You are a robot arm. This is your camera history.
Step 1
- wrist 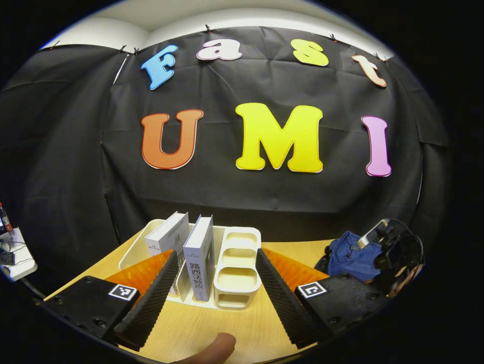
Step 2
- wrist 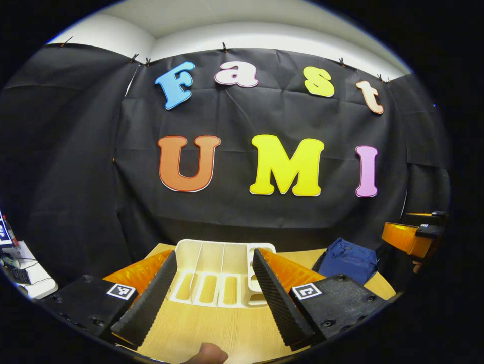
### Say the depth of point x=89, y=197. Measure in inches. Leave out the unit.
18

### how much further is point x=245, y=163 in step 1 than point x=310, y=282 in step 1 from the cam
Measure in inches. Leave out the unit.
19

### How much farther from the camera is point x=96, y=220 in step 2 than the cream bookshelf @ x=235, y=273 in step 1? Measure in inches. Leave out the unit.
9

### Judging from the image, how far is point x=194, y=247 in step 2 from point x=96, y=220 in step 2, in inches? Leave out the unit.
21

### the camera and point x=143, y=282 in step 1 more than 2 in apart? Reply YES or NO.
YES.

